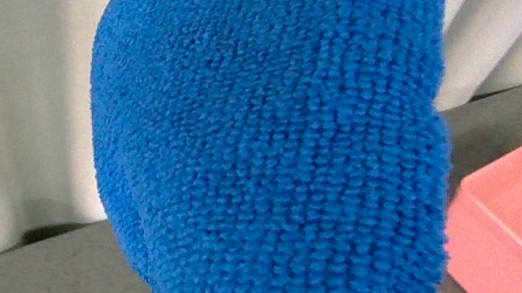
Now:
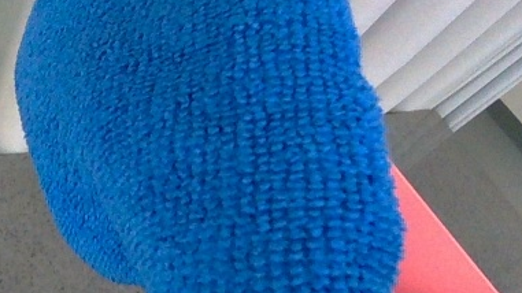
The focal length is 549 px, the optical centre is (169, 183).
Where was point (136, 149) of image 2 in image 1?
moved
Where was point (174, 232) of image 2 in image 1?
moved
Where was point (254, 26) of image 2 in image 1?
moved
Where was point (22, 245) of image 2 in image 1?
hidden
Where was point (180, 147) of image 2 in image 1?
moved
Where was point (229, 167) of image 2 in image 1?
moved
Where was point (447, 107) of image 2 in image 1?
out of view
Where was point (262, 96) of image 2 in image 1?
moved
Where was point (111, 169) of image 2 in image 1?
moved
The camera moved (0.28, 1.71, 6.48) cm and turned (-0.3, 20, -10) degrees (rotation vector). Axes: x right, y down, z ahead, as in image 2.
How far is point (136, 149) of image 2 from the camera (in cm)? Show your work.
Same point in image 1: it moved, so can't triangulate
Depth ≈ 8.0 cm
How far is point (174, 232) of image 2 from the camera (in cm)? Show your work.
Same point in image 1: it moved, so can't triangulate
Depth ≈ 7.0 cm
